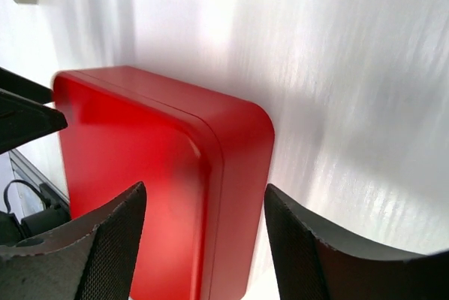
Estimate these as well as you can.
What advance is still needed to bring the fingertips level with the red box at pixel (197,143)? Tell me briefly.
1.4 centimeters in the pointing direction.
What's the left-right separation from the fingertips to the red box? Tell me briefly.
That's 0.3 centimeters left.
